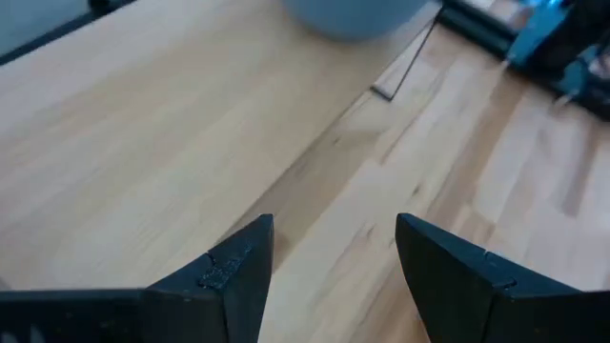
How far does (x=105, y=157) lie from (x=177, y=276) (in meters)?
0.168

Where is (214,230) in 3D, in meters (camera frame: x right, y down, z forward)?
(-0.056, 0.033, 0.185)

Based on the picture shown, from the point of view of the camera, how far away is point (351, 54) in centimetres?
27.7

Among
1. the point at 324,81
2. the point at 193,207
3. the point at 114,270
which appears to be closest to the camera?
the point at 114,270

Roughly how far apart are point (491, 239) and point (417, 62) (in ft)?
1.004

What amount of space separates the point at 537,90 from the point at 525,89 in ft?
0.070

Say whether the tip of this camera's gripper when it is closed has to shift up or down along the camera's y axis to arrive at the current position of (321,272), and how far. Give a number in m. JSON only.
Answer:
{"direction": "down", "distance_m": 0.087}

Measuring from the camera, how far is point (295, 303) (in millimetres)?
313

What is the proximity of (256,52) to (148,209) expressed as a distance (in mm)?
154

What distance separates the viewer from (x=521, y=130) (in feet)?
1.568

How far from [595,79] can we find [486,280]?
67.1 cm

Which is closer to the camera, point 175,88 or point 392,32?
point 175,88

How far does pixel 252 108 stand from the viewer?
23.1cm

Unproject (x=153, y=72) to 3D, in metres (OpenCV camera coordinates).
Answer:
(-0.116, -0.077, 0.231)

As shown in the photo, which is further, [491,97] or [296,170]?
[491,97]

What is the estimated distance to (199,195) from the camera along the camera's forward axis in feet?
0.633

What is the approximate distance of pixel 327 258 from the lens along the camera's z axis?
340mm

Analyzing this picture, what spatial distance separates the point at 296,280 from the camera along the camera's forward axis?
32.4 cm

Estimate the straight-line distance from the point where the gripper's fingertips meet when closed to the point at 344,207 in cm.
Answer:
26.5

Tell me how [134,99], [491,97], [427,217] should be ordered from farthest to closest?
[491,97]
[427,217]
[134,99]

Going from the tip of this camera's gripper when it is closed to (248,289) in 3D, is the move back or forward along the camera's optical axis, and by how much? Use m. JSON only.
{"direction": "back", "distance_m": 0.035}

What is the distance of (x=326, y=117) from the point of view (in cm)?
23.9

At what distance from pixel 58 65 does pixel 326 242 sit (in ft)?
0.932

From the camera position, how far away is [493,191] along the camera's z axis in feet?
1.360

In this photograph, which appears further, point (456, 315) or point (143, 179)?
point (143, 179)

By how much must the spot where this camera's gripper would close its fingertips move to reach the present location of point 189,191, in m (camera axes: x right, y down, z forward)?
(-0.084, -0.008, 0.083)

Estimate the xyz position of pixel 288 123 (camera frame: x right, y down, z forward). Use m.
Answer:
(-0.014, -0.038, 0.231)
